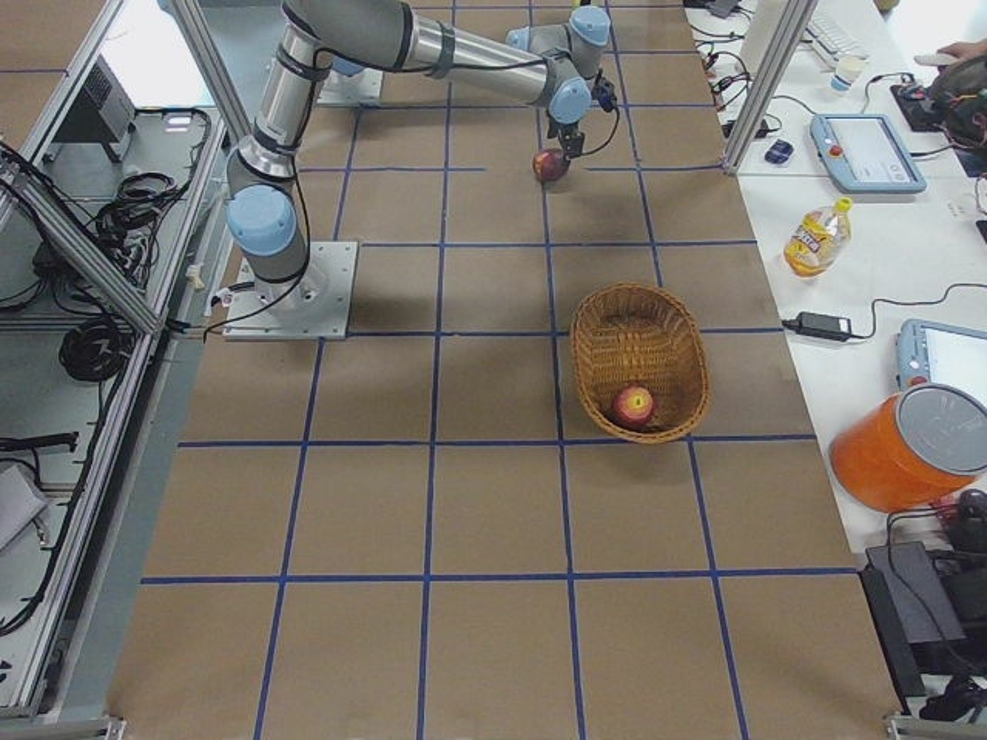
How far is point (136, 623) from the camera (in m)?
0.91
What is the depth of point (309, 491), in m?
1.02
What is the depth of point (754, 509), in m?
1.00
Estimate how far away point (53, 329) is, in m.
1.96
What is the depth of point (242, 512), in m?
1.00
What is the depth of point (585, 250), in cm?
128.9
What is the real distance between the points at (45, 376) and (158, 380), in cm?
32.0
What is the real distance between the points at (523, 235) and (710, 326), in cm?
45.7
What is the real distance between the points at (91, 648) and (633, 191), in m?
1.94
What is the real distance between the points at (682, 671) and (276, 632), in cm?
63.6
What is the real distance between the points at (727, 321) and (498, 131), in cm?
76.2
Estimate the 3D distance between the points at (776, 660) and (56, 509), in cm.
187.0
